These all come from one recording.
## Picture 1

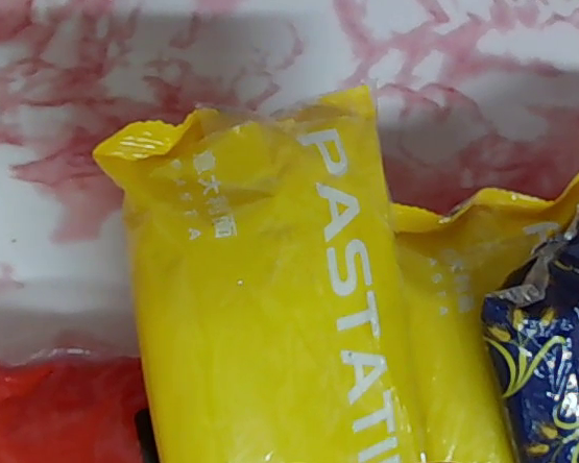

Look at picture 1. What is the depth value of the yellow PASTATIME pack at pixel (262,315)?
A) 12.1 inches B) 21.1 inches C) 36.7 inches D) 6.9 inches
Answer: D
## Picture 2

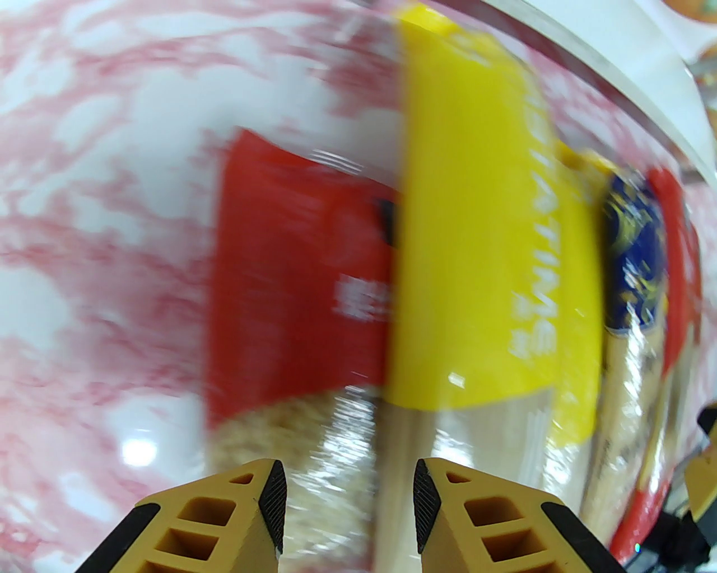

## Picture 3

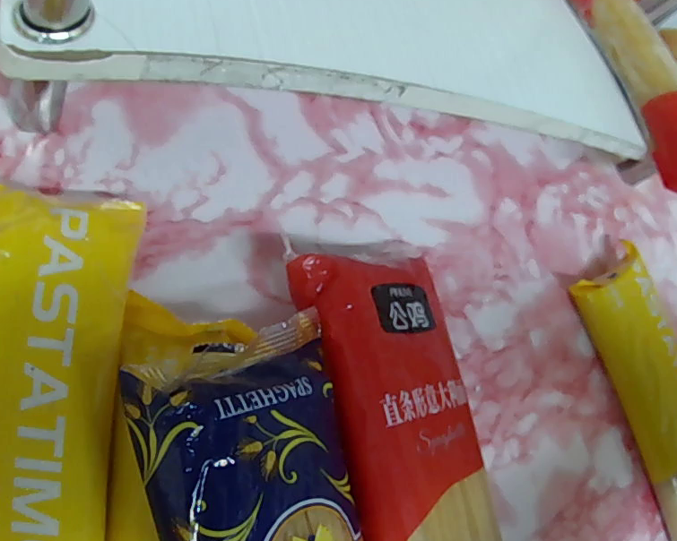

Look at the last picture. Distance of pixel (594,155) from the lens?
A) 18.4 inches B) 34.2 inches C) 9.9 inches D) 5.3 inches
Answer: A
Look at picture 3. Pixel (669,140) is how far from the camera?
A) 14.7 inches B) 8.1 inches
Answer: A
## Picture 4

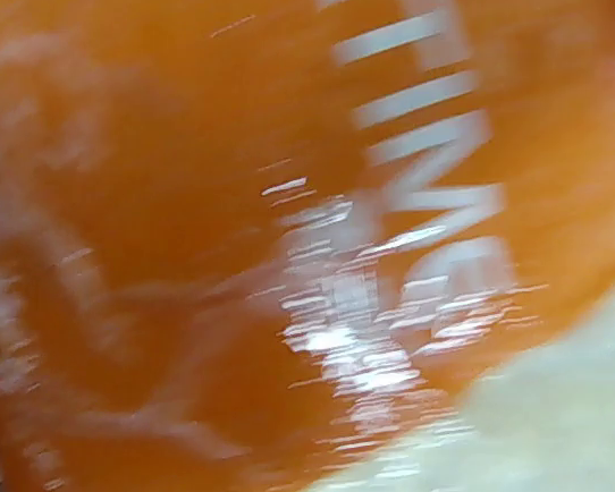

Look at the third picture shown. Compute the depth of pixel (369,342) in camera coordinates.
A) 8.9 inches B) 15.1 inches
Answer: A
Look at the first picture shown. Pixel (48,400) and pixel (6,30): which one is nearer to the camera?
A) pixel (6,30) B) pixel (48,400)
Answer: B
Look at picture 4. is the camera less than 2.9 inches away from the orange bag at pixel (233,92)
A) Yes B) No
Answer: B
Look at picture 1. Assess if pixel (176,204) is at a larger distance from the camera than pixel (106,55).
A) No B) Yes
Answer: A
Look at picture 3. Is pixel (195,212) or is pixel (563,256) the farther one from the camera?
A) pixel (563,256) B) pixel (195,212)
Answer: A
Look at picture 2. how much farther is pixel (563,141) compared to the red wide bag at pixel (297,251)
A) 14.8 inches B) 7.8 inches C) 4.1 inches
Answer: C
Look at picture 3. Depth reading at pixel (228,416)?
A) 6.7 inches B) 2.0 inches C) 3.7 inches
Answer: A
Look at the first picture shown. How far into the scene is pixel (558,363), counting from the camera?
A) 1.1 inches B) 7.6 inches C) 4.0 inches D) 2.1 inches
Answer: B
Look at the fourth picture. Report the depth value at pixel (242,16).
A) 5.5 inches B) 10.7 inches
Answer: A
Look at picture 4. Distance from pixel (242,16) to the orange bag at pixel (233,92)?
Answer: 0.6 inches.
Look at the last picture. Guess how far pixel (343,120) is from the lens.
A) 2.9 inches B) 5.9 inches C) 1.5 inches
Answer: B
